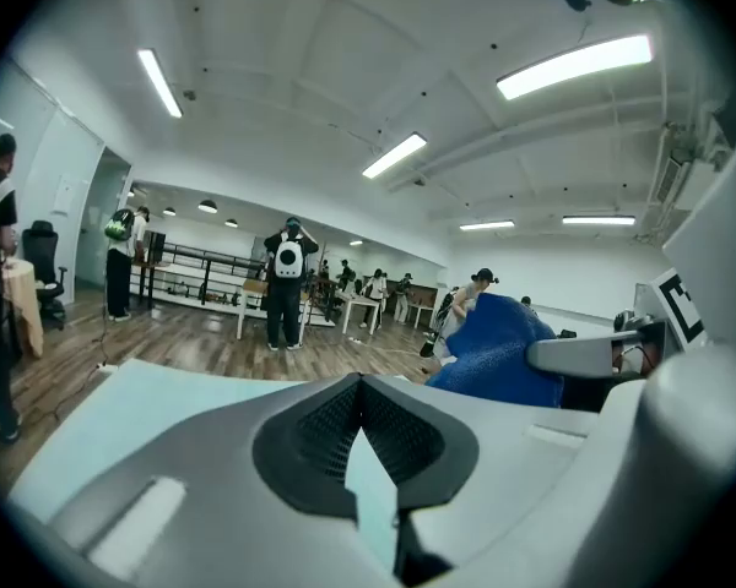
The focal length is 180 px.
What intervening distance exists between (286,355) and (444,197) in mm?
4321

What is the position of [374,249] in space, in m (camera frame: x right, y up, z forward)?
(0.250, 1.619, 6.543)

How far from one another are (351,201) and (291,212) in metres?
1.28

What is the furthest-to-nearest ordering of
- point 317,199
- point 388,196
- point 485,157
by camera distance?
point 388,196
point 317,199
point 485,157

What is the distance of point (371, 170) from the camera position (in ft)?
7.61

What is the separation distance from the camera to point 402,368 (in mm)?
2663

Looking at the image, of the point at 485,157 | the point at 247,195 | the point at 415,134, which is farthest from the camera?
the point at 247,195

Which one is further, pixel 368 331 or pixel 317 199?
pixel 368 331

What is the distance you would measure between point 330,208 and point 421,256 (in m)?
2.68

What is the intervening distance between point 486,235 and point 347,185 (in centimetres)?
385.7

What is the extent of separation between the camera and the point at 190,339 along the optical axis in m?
1.65

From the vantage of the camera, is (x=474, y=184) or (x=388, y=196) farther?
(x=388, y=196)

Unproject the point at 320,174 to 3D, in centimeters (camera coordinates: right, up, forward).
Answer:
(-91.6, 235.8, 316.1)

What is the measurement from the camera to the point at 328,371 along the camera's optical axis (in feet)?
6.83

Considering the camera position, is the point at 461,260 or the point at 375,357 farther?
the point at 461,260

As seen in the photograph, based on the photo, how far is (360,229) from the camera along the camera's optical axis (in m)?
3.83

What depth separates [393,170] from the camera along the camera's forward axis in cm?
321.7

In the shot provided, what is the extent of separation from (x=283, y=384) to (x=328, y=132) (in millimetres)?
3566

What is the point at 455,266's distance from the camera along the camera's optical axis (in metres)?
5.18

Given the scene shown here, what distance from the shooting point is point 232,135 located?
214.6 cm

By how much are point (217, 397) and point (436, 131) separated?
3.41 meters

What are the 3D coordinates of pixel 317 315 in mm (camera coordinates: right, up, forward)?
(-1137, -489, 4040)

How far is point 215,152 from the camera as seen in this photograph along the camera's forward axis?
2096 mm
